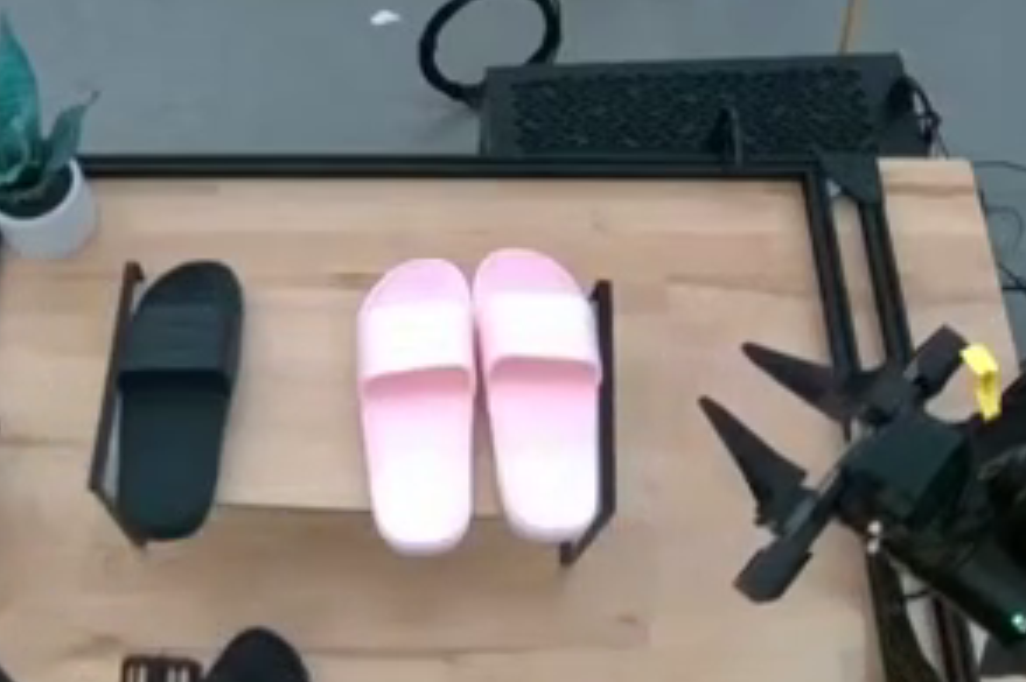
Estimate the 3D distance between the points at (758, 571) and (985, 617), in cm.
11.9
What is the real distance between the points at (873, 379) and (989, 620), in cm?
13.5
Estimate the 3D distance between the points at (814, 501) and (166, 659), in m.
0.443
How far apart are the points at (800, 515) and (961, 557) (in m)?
0.079
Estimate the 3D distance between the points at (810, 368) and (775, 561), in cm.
11.5
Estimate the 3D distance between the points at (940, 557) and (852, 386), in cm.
9.8
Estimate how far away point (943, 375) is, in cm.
59.4
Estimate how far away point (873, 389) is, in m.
0.598
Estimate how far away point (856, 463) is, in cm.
59.9
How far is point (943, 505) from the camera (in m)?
0.570
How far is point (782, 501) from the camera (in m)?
0.585
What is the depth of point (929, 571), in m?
0.581
